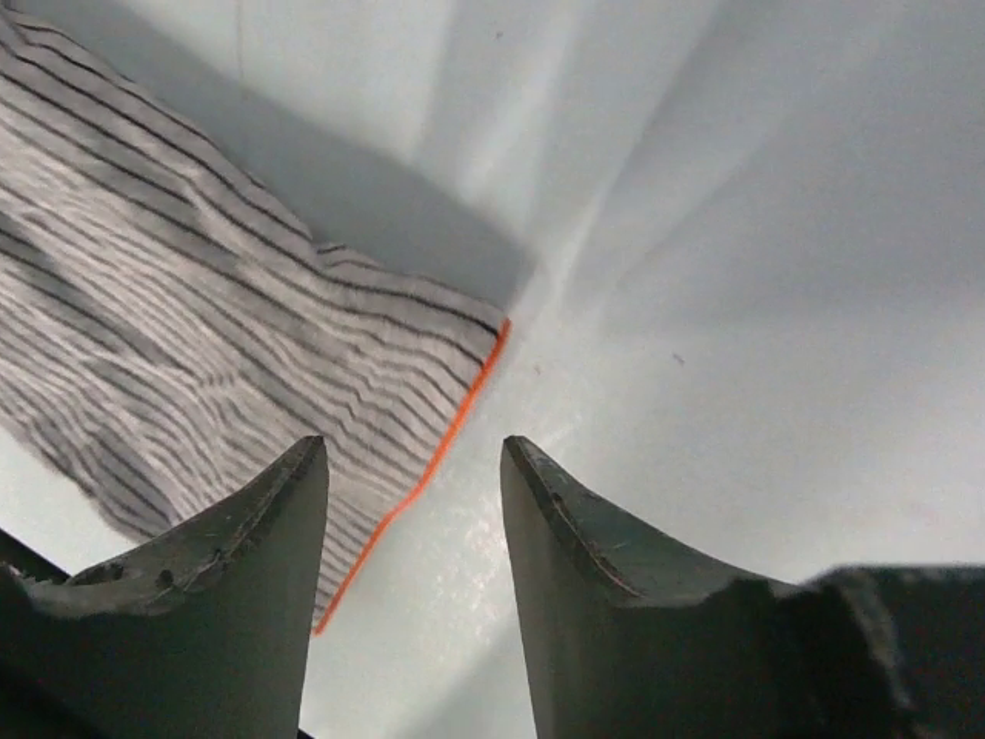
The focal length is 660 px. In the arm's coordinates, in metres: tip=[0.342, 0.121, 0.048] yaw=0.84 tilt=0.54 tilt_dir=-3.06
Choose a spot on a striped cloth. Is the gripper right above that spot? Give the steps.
Striped cloth: at (68, 262)
Going straight down, the gripper lands at: (466, 377)
Offset right in the picture ~ -0.130 m
Offset up in the picture ~ 0.016 m
Picture right, in the arm's axes = (cos(yaw), sin(yaw)) = (cos(0.84), sin(0.84)) = (0.667, 0.745)
Picture up, in the arm's axes = (-sin(yaw), cos(yaw)) = (-0.745, 0.667)
Move = offset right * picture right + offset up * picture up = -0.130 * (0.667, 0.745) + 0.016 * (-0.745, 0.667) = (-0.099, -0.086) m
New position = tip + move = (0.342, 0.121) + (-0.099, -0.086) = (0.243, 0.035) m
Length of the move = sqrt((-0.099)**2 + (-0.086)**2) = 0.131 m
Lined up (within 0.02 m)? 0.131 >= 0.02, so no
